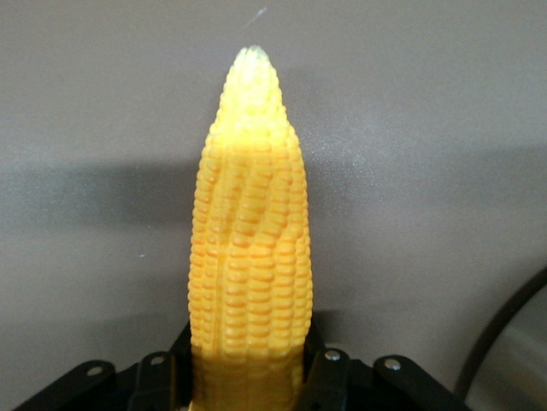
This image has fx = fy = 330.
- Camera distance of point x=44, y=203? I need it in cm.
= 14.3
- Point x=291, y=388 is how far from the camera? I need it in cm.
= 12.2
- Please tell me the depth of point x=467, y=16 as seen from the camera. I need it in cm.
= 14.0
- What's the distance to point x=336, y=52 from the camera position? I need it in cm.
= 14.1
